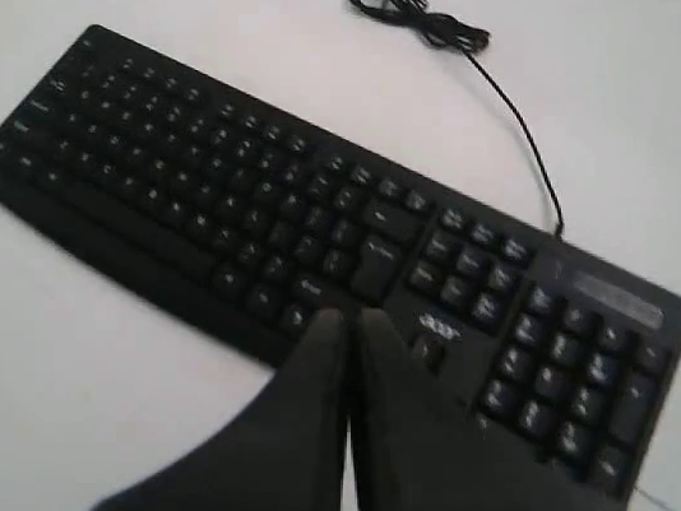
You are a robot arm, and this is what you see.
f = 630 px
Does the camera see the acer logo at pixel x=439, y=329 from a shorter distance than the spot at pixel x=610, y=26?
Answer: Yes.
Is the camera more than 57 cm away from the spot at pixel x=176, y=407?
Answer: No.
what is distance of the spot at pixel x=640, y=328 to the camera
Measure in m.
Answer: 0.337 m.
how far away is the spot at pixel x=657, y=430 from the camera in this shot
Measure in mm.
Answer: 338 mm.
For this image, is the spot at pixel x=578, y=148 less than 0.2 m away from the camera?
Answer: No.
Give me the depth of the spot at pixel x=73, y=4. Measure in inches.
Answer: 19.7 in.
